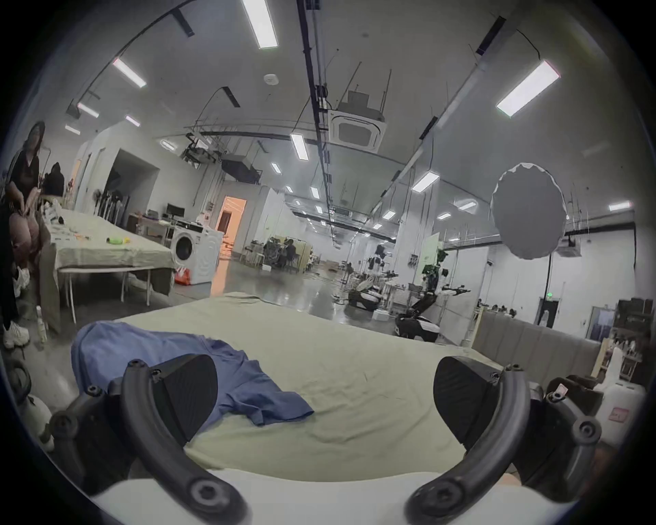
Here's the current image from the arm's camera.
**Which is further into the scene, pixel <479, 214> or pixel <224, 345>?
(A) pixel <224, 345>
(B) pixel <479, 214>**
B

**distance from camera to pixel <481, 228>?
(A) 4.78 m
(B) 7.87 m
(C) 2.90 m
(D) 1.76 m**
B

**Can you tell how far pixel <464, 269> is from the camera?
(A) 6.88 m
(B) 4.63 m
(C) 10.22 m
(D) 3.11 m**
D

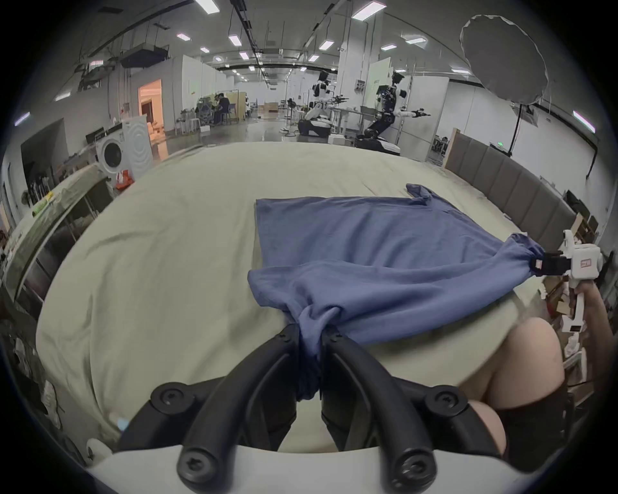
**Which is further into the scene, pixel <224, 230> or pixel <391, 119>?
(A) pixel <224, 230>
(B) pixel <391, 119>**
B

**distance from camera to pixel <173, 186>?
(A) 0.23 m
(B) 0.45 m
(C) 0.12 m
(D) 0.88 m**
B

**Can you tell how far pixel <288, 344> is from the camera?
(A) 0.08 m
(B) 0.13 m**
A

